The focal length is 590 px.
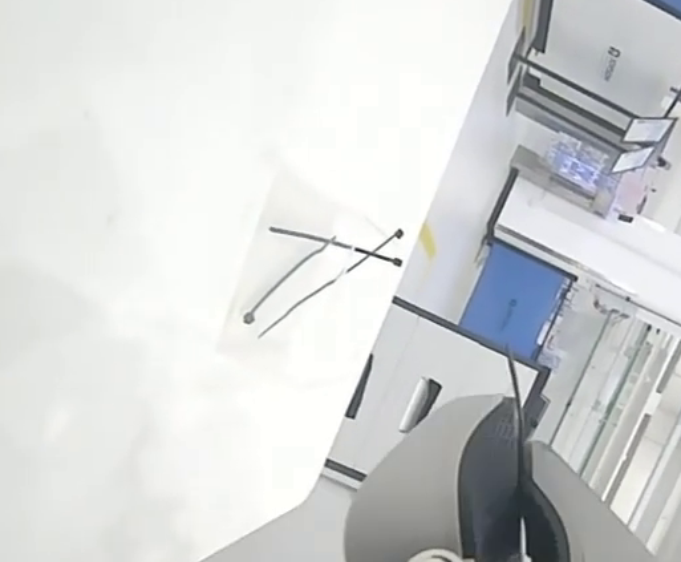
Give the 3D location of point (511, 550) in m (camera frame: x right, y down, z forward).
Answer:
(0.032, 0.052, 0.103)

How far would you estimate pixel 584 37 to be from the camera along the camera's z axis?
2.556 metres

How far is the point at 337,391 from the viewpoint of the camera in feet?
1.812

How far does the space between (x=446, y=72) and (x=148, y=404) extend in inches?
13.19

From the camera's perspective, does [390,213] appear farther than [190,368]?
Yes

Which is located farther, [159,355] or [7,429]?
[159,355]

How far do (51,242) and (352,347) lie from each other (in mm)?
341

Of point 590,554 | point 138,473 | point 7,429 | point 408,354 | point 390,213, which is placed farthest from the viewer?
point 408,354

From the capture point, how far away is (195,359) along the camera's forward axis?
310mm

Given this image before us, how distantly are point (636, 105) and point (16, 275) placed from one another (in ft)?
9.812

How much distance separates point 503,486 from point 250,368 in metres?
0.279

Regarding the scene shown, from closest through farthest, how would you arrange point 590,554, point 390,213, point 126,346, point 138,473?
point 590,554, point 126,346, point 138,473, point 390,213

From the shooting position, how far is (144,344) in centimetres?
26.8

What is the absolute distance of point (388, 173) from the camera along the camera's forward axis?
1.506 feet

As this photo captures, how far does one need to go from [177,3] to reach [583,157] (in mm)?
3093

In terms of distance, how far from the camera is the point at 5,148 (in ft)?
0.614

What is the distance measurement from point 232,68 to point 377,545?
20.4cm

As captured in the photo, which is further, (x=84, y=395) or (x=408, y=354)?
(x=408, y=354)

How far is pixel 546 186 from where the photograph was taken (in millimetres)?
3130

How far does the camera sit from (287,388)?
434mm

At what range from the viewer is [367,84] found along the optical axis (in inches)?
14.56

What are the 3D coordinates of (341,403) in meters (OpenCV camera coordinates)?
(0.004, 0.120, 0.577)

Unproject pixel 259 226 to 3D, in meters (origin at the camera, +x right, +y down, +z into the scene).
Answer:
(-0.033, -0.021, 0.320)
